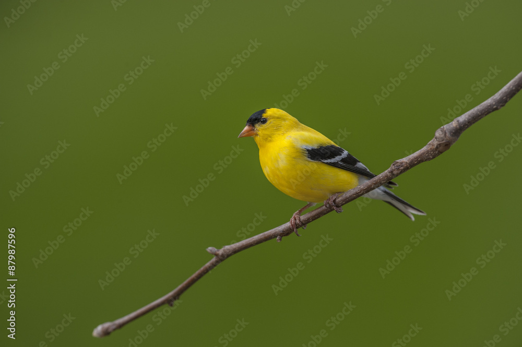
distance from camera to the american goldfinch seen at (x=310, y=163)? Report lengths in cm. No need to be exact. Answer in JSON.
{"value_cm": 31}
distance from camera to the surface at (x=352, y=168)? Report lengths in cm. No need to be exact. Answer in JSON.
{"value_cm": 32}
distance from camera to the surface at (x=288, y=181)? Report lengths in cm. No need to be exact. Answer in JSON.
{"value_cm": 30}
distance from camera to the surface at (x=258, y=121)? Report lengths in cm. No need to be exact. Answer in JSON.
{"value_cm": 32}
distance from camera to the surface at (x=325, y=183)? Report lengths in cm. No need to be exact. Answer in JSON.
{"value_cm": 31}
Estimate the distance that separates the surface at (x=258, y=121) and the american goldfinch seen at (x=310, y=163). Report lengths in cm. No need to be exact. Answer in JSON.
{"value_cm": 4}
